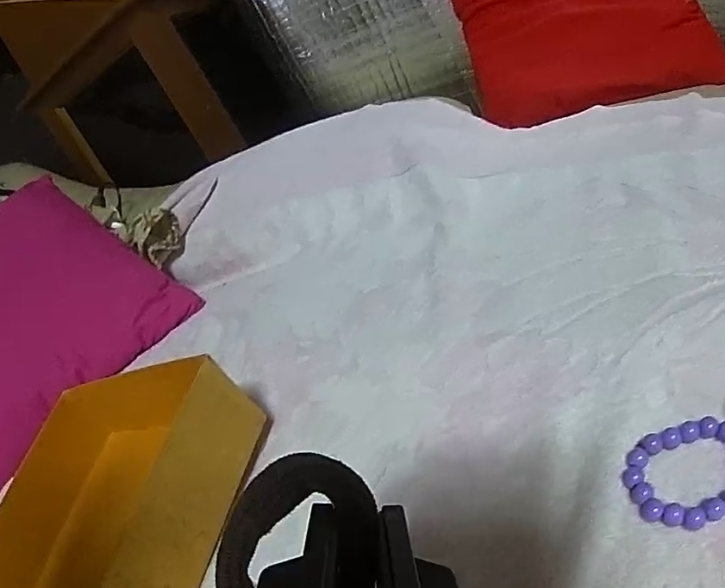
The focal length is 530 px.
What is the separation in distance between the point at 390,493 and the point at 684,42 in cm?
75.5

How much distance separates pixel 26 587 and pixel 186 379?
23.2 cm

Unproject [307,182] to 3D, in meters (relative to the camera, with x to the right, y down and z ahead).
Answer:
(-0.069, -0.143, 0.663)

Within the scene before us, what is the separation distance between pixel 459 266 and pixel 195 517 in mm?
259

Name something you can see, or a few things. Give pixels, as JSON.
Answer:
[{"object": "black band", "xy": [290, 489]}]

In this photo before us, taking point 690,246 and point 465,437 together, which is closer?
point 465,437

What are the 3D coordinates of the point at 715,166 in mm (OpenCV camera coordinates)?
(290, -118, 361)

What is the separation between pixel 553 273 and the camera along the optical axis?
33.9 cm

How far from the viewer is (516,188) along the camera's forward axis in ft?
1.55

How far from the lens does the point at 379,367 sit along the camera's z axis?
0.34 metres

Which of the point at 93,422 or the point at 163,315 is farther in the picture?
the point at 163,315

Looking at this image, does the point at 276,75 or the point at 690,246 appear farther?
the point at 276,75

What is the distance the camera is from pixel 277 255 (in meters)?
0.64

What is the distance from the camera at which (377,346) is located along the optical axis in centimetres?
36.5

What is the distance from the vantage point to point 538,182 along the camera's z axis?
0.47 m

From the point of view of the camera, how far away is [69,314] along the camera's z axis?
0.56 metres

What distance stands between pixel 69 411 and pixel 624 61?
0.81m

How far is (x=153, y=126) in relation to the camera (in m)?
1.00
